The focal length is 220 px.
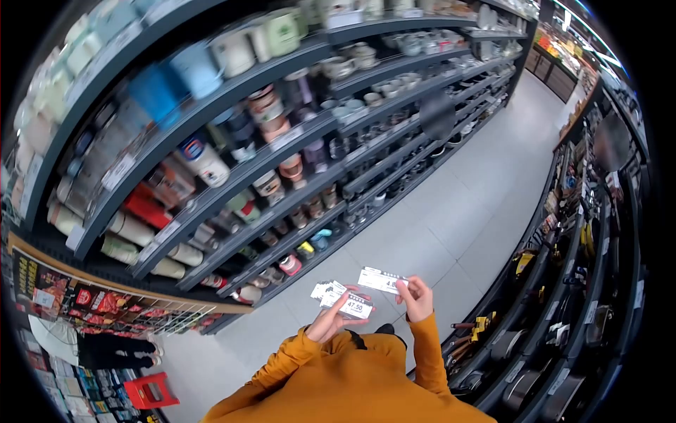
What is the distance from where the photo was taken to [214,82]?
351 mm

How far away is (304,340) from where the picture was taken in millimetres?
366

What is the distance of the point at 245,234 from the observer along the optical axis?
815 millimetres

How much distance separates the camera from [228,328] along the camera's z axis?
1476mm

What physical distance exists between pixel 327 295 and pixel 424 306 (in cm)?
19.5

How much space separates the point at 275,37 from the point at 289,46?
43 mm

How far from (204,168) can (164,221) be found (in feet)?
0.68

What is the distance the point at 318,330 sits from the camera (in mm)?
370

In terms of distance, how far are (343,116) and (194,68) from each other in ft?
1.60

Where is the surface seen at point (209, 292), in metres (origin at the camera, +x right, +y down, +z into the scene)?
(-0.646, 0.424, 1.023)

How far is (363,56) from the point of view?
0.52 m

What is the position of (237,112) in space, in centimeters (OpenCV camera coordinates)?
(-25.6, -30.0, 54.0)

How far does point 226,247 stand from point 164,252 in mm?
276

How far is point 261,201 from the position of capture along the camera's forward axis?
2.652 ft

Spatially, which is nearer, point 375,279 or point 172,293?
point 375,279

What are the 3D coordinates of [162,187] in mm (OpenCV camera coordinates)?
(-464, -81, 480)

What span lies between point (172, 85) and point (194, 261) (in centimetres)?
67.6

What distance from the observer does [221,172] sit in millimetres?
546

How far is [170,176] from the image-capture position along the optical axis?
48.8 centimetres

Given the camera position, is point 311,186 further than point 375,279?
Yes
